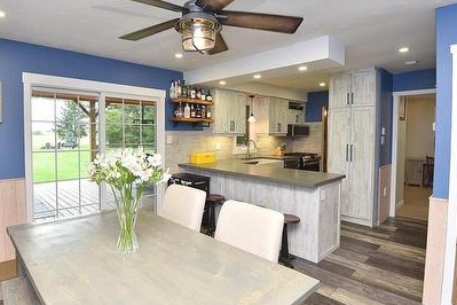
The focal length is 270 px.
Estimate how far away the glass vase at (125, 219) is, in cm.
148.2
